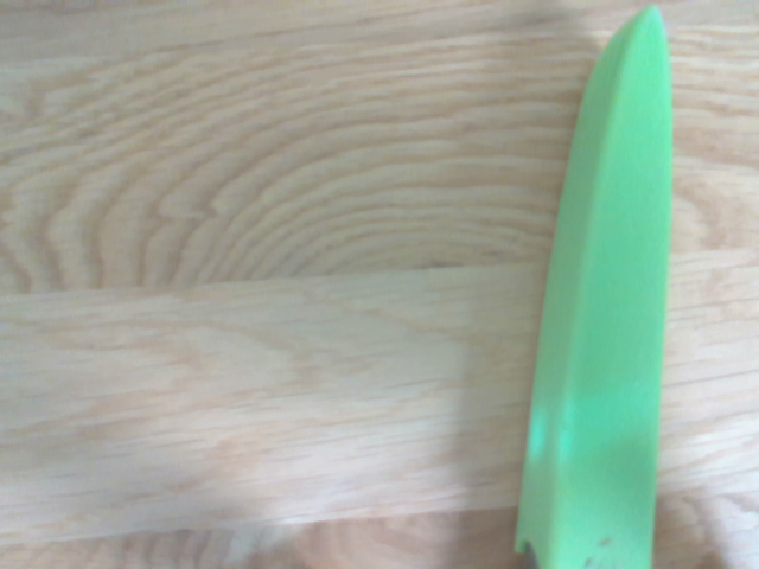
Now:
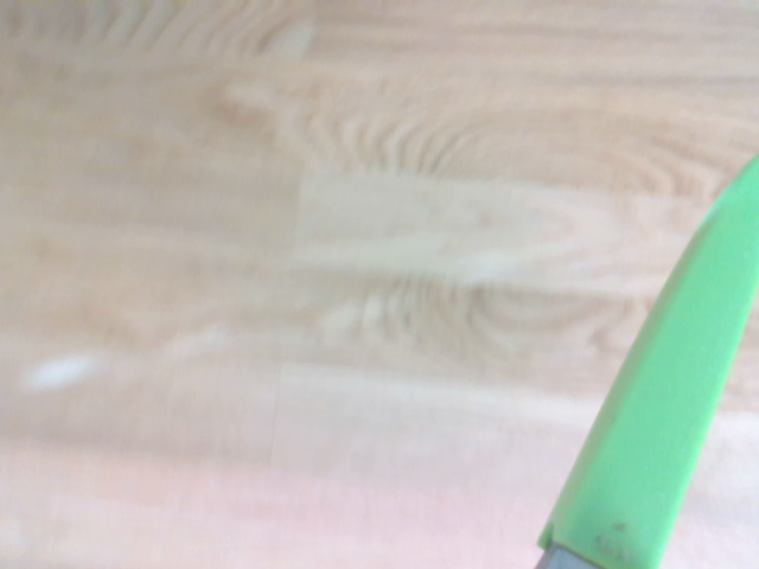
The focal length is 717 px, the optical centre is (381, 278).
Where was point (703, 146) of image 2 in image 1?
[743, 144]
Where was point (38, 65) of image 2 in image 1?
out of view
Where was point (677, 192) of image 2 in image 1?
[707, 251]
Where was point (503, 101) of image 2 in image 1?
[299, 114]
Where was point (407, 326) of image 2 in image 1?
out of view
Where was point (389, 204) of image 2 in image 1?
[77, 382]
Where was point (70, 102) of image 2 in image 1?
out of view
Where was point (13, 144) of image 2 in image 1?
out of view
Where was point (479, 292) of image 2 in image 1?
[313, 549]
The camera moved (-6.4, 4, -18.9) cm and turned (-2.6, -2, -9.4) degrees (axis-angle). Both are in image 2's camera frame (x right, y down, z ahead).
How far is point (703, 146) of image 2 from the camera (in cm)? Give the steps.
Match in image 1: (743, 144)
Lens distortion: small
Without the rotation = (743, 144) rotated by (2.6, 2, 9.4) degrees = (798, 172)
Disparity in x = 798 − 703 = 95 px
Pixels from centre = 798 − 381 = 417 px
Depth = (focal length × move right − pixels from centre × move ahead) / disparity = (717 × (-6.4) − 417 × (-18.9)) / 95 = (-4588.8 − (-7881.3)) / 95 = 3292.5 / 95 = 34.7 cm
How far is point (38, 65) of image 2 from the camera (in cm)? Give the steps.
Match in image 1: out of view, so can't triangulate
Estimated depth ≈ 34.5 cm
